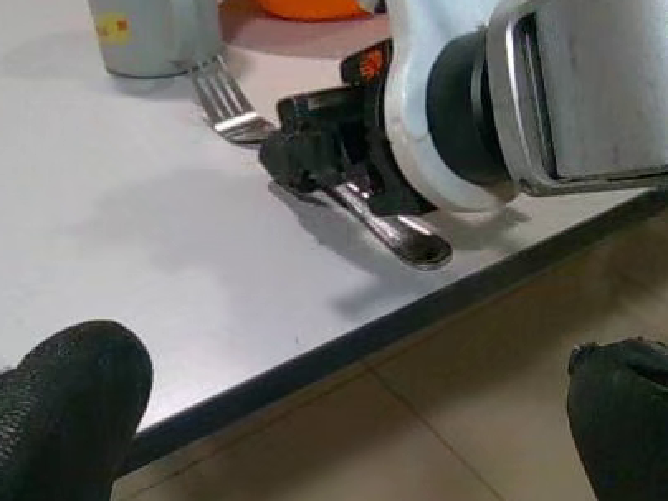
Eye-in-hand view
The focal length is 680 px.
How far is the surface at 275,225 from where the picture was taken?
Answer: roughly 28.5 cm
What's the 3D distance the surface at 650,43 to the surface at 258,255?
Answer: roughly 16.6 cm
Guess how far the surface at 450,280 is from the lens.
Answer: roughly 25.5 cm
